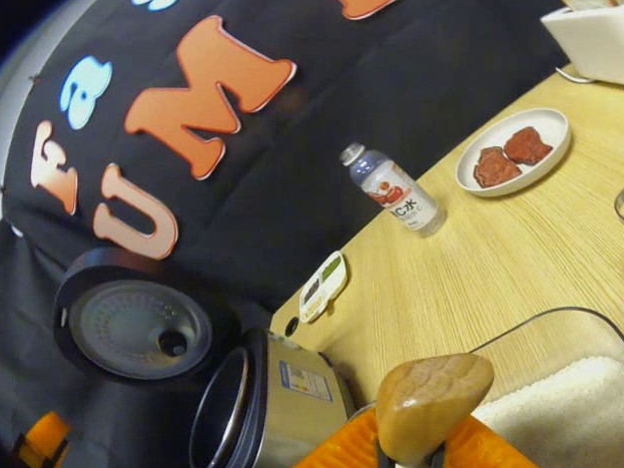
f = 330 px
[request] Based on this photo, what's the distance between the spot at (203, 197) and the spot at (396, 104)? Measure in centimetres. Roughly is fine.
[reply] ~48 cm
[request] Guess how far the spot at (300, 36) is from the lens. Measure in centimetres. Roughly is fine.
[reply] Close to 51 cm.
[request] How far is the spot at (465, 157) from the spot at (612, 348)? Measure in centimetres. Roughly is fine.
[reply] Approximately 40 cm.
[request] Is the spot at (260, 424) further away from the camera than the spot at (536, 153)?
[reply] No
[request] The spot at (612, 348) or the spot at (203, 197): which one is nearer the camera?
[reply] The spot at (612, 348) sits closer.
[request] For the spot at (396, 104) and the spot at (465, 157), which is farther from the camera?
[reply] The more distant is the spot at (396, 104).
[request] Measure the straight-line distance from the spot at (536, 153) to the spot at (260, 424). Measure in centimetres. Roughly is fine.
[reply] 46 cm or so.
